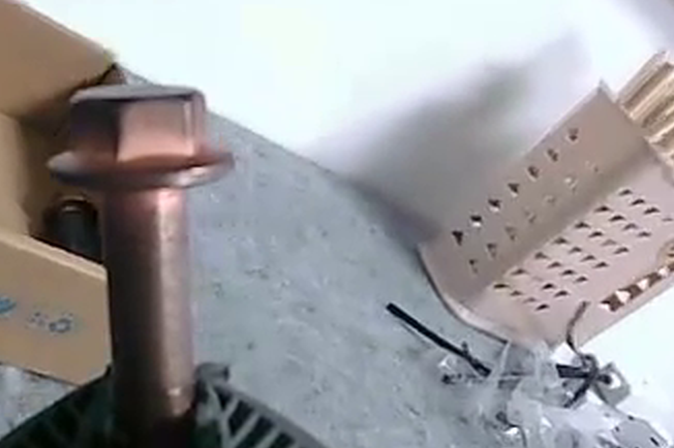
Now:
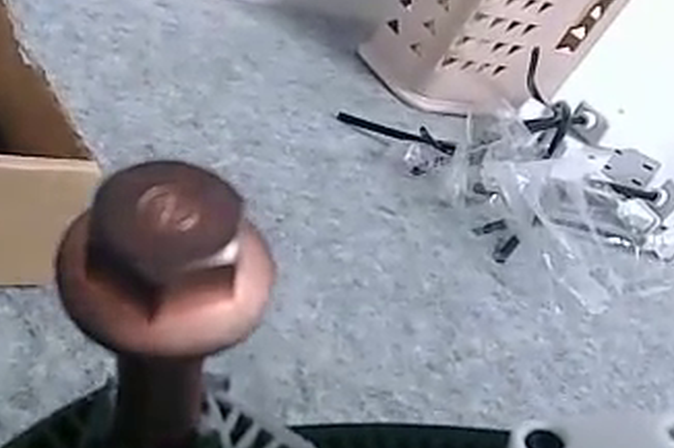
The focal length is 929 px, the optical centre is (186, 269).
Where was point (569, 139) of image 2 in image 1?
[591, 393]
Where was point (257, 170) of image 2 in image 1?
[306, 336]
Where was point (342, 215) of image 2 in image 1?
[374, 405]
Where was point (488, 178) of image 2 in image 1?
[514, 410]
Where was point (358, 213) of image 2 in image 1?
[388, 407]
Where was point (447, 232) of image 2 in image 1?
out of view
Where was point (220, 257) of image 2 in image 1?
moved
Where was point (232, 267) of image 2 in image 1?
moved
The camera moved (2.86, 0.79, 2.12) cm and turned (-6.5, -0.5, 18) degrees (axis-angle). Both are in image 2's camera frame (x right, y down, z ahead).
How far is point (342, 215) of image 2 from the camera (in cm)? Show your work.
Match in image 1: (374, 405)
Lens distortion: small
Corrected for the turn = (374, 405) rotated by (6.5, 0.5, -18) degrees = (397, 235)
Disparity in x = 397 − 342 = 55 px
Pixels from centre = 397 − 186 = 211 px
Depth = (focal length × move right − pixels from centre × move ahead) ÷ disparity = (929 × 2.86 − 211 × 2.12) ÷ 55 = (2656.94 − 447.32) ÷ 55 = 2209.62 ÷ 55 = 40.2 cm
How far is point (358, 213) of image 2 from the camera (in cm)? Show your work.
Match in image 1: (388, 407)
Lens distortion: small
Corrected for the turn = (388, 407) rotated by (6.5, 0.5, -18) degrees = (411, 233)
Disparity in x = 411 − 358 = 53 px
Pixels from centre = 411 − 186 = 225 px
Depth = (focal length × move right − pixels from centre × move ahead) ÷ disparity = (929 × 2.86 − 225 × 2.12) ÷ 53 = (2656.94 − 477) ÷ 53 = 2179.94 ÷ 53 = 41.1 cm
